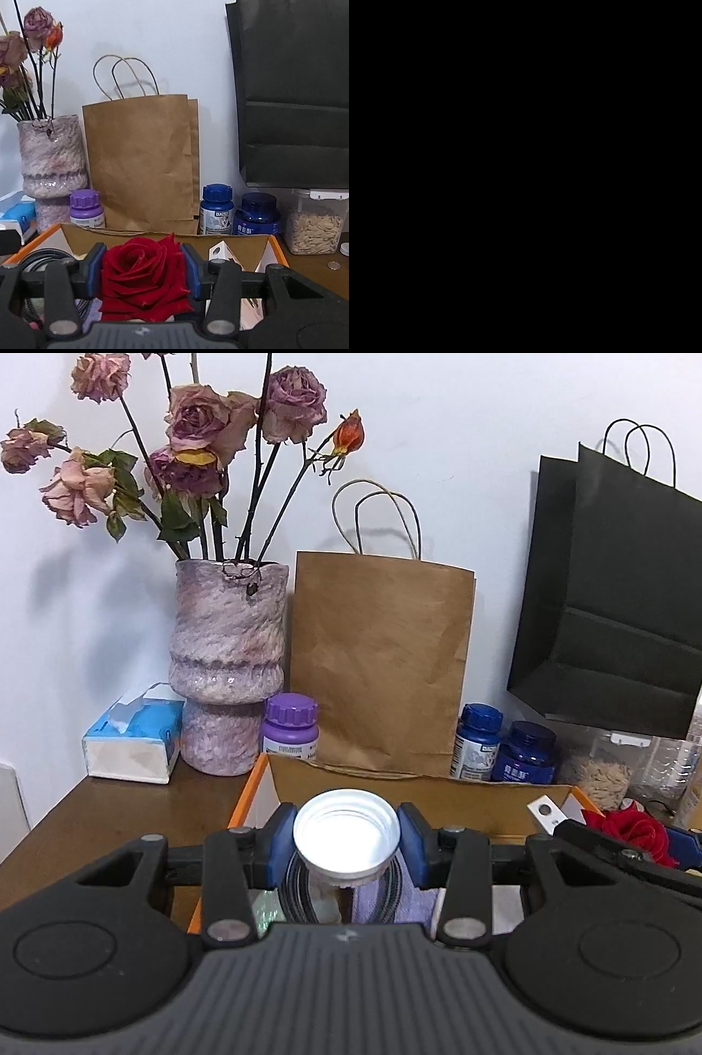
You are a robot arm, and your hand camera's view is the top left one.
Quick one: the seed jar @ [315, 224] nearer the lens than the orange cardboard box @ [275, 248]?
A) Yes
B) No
B
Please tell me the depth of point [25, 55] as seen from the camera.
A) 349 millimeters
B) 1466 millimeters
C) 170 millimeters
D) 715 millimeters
A
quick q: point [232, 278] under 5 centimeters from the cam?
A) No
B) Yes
A
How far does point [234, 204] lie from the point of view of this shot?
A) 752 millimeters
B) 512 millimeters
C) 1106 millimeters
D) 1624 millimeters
B
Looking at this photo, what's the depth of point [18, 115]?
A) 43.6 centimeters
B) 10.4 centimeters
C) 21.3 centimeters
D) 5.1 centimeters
A
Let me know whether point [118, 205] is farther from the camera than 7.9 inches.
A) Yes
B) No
A
